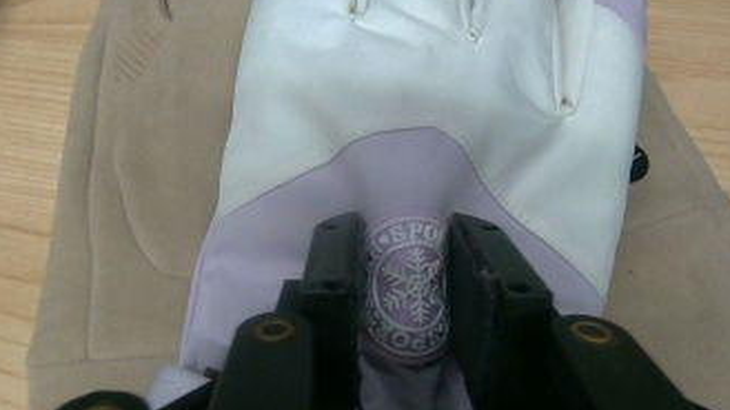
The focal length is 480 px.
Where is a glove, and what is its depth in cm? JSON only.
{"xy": [440, 85], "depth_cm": 11.5}
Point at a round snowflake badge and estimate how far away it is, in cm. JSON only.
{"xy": [404, 306], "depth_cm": 9.7}
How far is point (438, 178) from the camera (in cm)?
10.9
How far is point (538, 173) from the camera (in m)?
0.11
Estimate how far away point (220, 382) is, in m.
0.06
